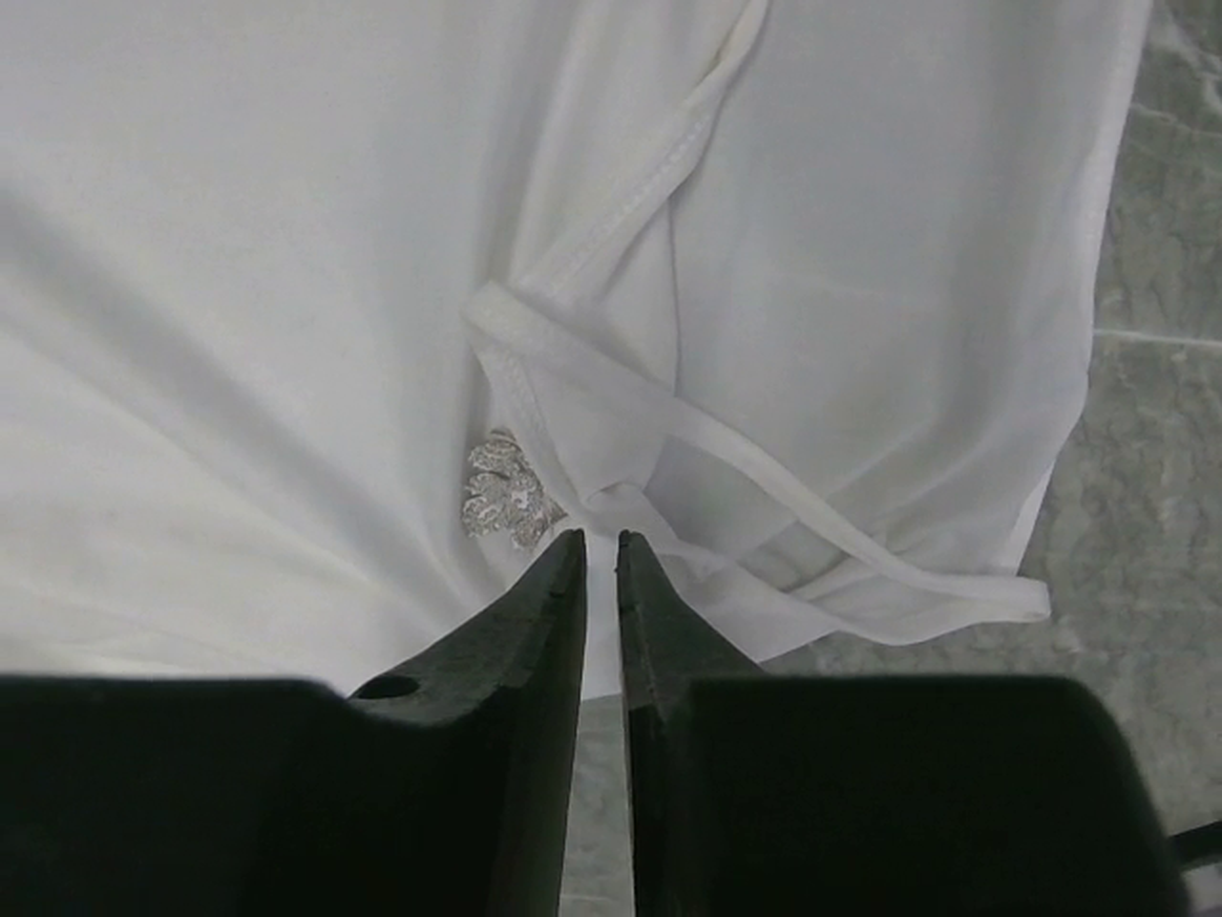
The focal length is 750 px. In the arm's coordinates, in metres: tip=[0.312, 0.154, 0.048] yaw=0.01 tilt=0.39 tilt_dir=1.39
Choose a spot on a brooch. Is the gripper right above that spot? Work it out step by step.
Brooch: pixel (505, 491)
Going straight down, the gripper lands at: (594, 479)
Gap right in the image ≈ -0.021 m
Gap up in the image ≈ -0.008 m
Image right, in the arm's axes = (cos(yaw), sin(yaw)) = (cos(0.01), sin(0.01)) = (1.000, 0.010)
Image up, in the arm's axes = (-sin(yaw), cos(yaw)) = (-0.010, 1.000)
Move = gap right · image right + gap up · image up = -0.021 · (1.000, 0.010) + (-0.008) · (-0.010, 1.000) = (-0.021, -0.008) m
Target = tip + move = (0.312, 0.154) + (-0.021, -0.008) = (0.291, 0.146) m
Length of the move = √((-0.021)² + (-0.008)²) = 0.022 m
Lined up (within 0.02 m)? 0.022 ≥ 0.02, so no
